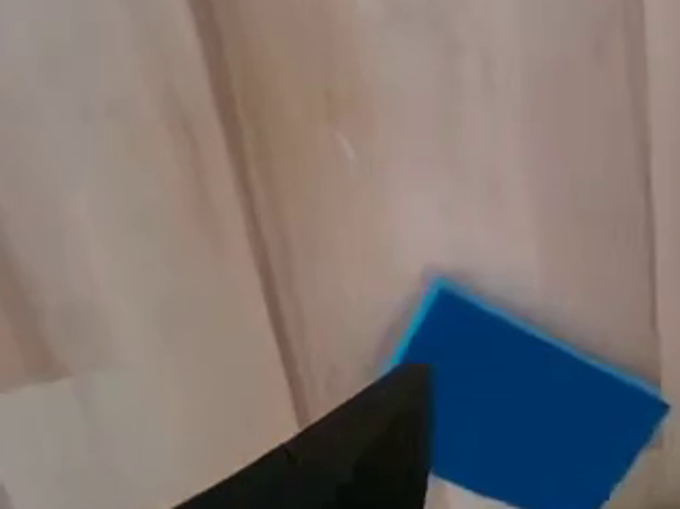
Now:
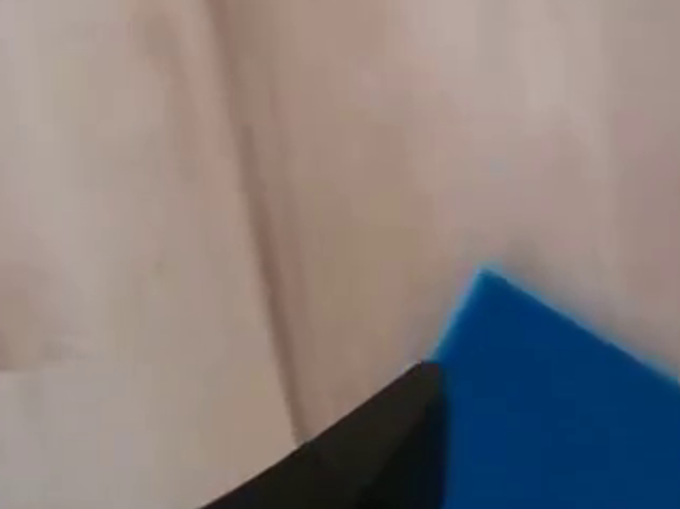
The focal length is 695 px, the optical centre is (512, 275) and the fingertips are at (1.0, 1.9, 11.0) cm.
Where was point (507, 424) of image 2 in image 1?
[461, 396]
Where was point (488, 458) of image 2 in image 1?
[448, 422]
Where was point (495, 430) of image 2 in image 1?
[452, 402]
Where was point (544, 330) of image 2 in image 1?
[485, 327]
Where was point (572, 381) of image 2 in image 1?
[507, 362]
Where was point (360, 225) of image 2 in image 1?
[342, 257]
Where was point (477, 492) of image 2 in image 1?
[444, 449]
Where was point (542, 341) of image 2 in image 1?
[484, 335]
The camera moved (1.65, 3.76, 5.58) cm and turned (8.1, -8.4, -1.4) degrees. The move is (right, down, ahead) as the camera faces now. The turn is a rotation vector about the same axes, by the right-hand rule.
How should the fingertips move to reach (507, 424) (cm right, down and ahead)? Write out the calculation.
Match in image 1: (461, 396)
Lens distortion: small
With the camera's turn undone = (461, 396) rotated by (-8.1, 8.4, 1.4) degrees = (559, 501)
Parallax in y = 501 − 424 = 77 px
Pixels from centre = 501 − 275 = 226 px
Depth = (focal length × move down − pixels from centre × move ahead) / parallax = (695 × 3.76 − 226 × 5.58) / 77 = (2613.2 − 1261.08) / 77 = 1352.12 / 77 = 17.6 cm
Right of the camera = (x − centre x) × depth / focal length = (507 − 512) × 17.6 / 695 = -0.1 cm
Down from the camera = (y − centre y) × depth / focal length = (424 − 275) × 17.6 / 695 = 3.8 cm
Offset = (right, down, depth) − fingertips = (-0.1, 3.8, 17.6) − (1.0, 1.9, 11.0) = (-1.1, 1.9, 6.6) cm
If I closed now, would that point be between the fingertips? no
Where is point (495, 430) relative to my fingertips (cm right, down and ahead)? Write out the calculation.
Match in image 1: (452, 402)
Lens distortion: small
With the camera's turn undone = (452, 402) rotated by (-8.1, 8.4, 1.4) degrees = (549, 506)
Parallax in y = 506 − 430 = 76 px
Pixels from centre = 506 − 275 = 231 px
Depth = (focal length × move down − pixels from centre × move ahead) / parallax = (695 × 3.76 − 231 × 5.58) / 76 = (2613.2 − 1288.98) / 76 = 1324.22 / 76 = 17.4 cm
Right of the camera = (x − centre x) × depth / focal length = (495 − 512) × 17.4 / 695 = -0.4 cm
Down from the camera = (y − centre y) × depth / focal length = (430 − 275) × 17.4 / 695 = 3.9 cm
Offset = (right, down, depth) − fingertips = (-0.4, 3.9, 17.4) − (1.0, 1.9, 11.0) = (-1.4, 2.0, 6.4) cm
If I closed now, would that point be between the fingertips? no
